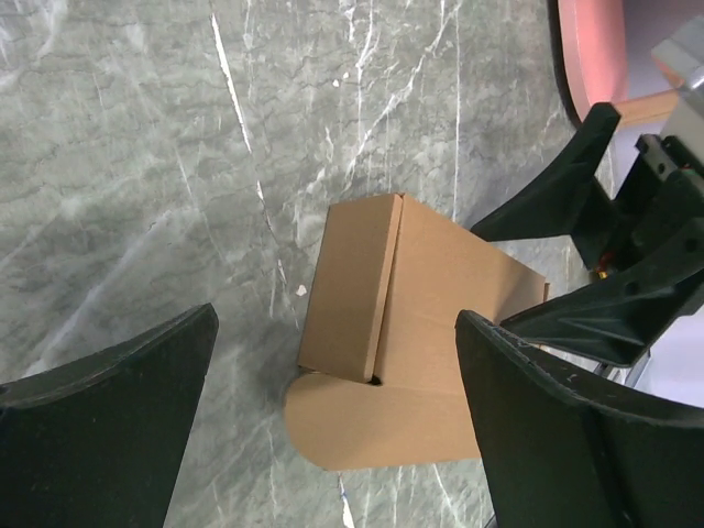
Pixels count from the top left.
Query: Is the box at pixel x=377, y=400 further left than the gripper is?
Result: no
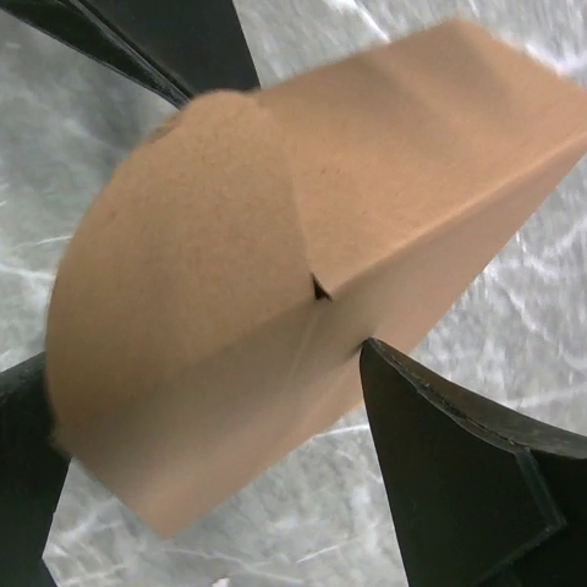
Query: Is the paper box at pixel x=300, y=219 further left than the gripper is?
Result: no
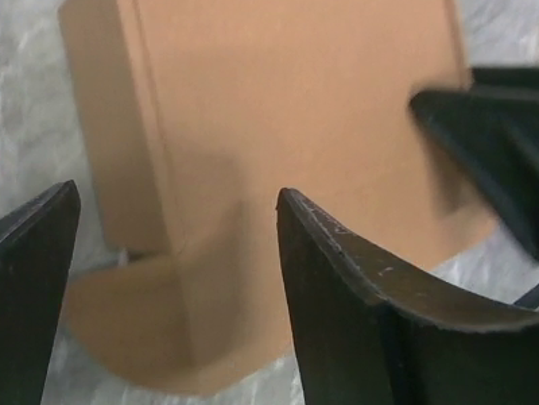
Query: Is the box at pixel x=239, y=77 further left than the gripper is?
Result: no
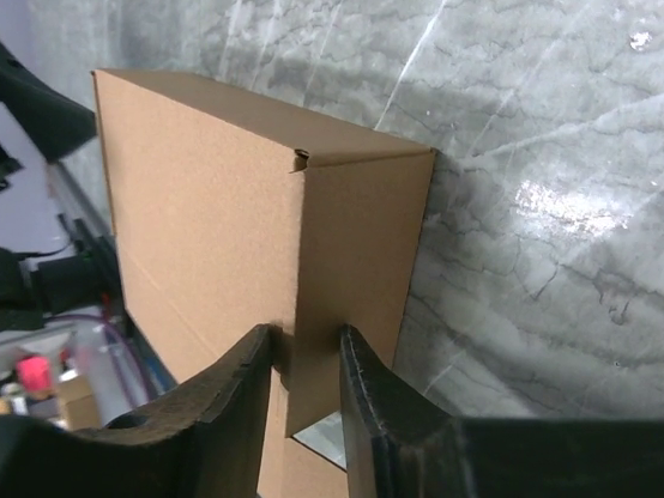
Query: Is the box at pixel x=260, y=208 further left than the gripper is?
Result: yes
